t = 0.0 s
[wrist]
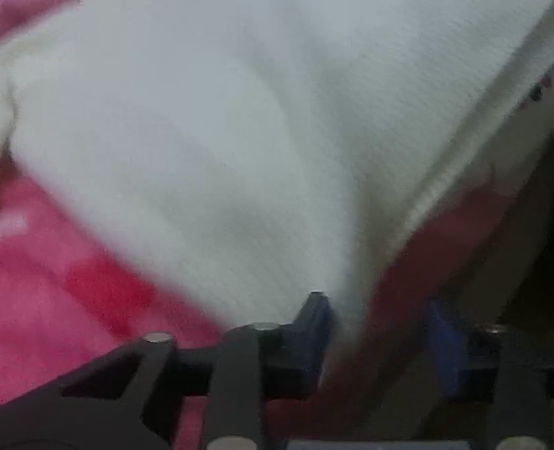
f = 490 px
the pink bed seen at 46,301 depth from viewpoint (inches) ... 7.2
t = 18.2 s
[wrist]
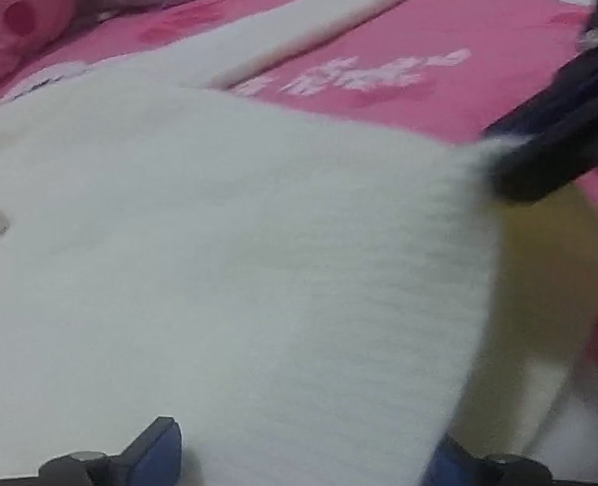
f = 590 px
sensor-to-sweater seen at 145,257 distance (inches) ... 9.2
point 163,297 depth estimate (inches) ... 8.4
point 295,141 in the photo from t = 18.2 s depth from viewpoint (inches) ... 10.4
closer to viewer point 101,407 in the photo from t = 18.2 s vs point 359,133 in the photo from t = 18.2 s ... point 101,407 in the photo from t = 18.2 s
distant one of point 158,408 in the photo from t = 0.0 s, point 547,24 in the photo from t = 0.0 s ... point 547,24 in the photo from t = 0.0 s
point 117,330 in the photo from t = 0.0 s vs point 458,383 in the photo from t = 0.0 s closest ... point 458,383 in the photo from t = 0.0 s
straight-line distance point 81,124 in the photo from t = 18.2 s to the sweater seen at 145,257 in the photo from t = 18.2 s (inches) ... 6.4
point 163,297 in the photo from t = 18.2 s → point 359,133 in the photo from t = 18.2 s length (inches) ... 4.4
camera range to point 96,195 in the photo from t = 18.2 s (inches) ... 11.4
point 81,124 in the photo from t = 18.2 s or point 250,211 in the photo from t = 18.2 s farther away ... point 81,124 in the photo from t = 18.2 s
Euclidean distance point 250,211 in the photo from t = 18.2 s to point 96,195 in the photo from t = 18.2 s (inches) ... 4.0
